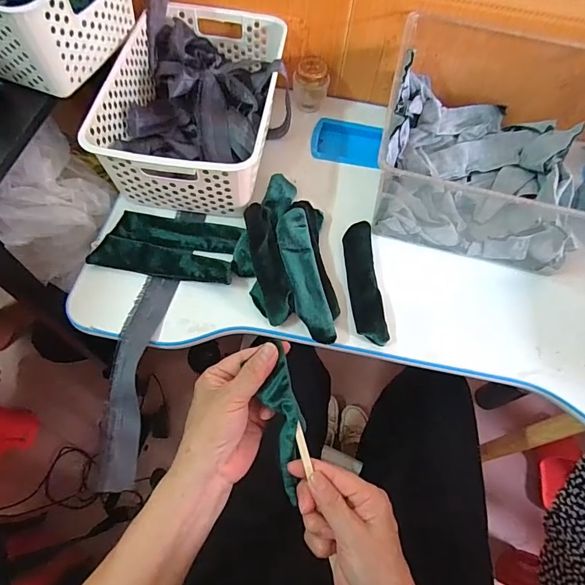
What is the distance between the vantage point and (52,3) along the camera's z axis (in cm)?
44.6

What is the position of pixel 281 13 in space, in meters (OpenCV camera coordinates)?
(-0.016, -0.429, 0.616)

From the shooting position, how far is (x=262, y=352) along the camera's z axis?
1.104ft

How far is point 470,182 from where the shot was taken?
585mm

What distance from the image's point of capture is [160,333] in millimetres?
474

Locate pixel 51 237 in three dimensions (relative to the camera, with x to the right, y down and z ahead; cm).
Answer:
(-33.3, -7.5, 55.4)

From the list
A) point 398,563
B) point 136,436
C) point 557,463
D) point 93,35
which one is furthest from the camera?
point 557,463

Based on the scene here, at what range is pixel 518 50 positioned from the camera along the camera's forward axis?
621 mm

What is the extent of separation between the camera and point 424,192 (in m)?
0.556

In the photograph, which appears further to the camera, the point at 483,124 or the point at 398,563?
the point at 483,124

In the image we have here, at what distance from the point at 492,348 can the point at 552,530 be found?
0.448 metres

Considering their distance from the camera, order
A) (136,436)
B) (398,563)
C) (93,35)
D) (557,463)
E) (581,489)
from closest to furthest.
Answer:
(398,563), (136,436), (93,35), (581,489), (557,463)

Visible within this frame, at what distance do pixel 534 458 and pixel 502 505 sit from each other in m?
0.153

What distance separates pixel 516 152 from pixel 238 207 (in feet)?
1.410

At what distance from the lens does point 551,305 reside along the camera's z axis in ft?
1.711

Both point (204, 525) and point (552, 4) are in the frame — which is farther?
point (552, 4)

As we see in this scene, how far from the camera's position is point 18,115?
55.2 centimetres

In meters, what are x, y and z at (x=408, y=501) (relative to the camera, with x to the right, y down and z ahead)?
(0.156, 0.281, 0.540)

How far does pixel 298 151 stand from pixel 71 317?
1.316 feet

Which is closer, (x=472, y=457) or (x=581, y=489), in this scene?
(x=472, y=457)

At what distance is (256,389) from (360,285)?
0.721 ft

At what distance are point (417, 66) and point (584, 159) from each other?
0.311m

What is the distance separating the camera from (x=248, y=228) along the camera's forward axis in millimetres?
529
